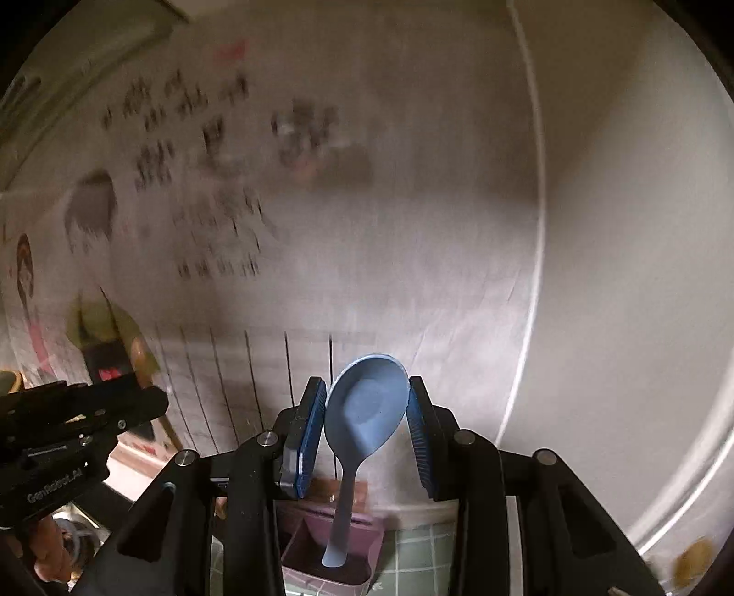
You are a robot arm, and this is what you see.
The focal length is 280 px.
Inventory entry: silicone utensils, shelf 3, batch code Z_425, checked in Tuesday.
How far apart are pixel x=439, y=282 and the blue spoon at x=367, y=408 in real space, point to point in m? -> 0.143
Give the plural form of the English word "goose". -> The plural of "goose" is "geese".
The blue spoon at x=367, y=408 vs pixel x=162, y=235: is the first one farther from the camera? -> No
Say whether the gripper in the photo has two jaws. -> Yes, it has two.
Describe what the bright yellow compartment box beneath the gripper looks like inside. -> The box beneath the gripper is purple rather than bright yellow, and it has a divider inside.
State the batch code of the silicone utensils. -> The batch code of the silicone utensils is Z_425.
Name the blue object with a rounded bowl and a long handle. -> A spoon.
